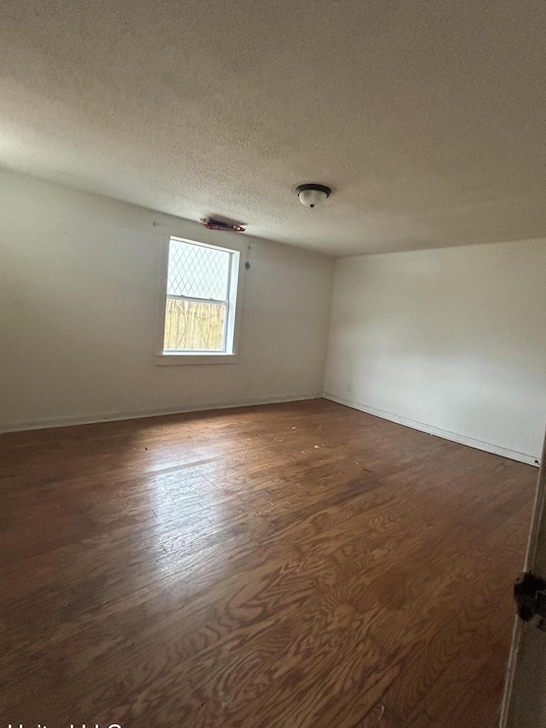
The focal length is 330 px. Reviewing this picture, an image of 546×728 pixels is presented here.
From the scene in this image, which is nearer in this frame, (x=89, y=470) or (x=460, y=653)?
(x=460, y=653)

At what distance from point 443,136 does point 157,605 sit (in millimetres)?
2673

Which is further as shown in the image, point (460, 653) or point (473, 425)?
point (473, 425)

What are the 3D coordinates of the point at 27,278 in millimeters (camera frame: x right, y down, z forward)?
(-2267, -788, 2939)

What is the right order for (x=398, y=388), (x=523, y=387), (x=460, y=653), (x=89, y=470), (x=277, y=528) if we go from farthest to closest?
(x=398, y=388), (x=523, y=387), (x=89, y=470), (x=277, y=528), (x=460, y=653)

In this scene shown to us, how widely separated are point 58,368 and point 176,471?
1.72 metres

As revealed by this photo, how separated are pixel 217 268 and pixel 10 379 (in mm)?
2576

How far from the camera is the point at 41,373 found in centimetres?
315

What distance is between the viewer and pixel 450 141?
1786 mm

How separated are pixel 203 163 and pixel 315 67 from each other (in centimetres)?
119

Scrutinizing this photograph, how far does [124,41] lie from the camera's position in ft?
4.17

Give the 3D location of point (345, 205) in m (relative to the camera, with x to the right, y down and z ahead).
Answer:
(0.65, -1.42, 2.90)

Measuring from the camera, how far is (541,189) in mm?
2279

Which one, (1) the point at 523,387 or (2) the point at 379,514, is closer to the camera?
(2) the point at 379,514

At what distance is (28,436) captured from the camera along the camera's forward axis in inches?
118

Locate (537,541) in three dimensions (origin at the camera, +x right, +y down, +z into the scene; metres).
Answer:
(0.34, 0.23, 0.44)

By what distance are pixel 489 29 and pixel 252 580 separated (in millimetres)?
2390

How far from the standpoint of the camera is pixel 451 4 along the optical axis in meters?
1.04

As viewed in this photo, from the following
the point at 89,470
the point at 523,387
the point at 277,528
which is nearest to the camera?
the point at 277,528

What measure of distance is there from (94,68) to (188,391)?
3243mm

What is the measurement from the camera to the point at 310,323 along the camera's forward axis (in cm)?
530

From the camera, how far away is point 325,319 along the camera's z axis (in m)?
5.51

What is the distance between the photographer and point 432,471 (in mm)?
3084
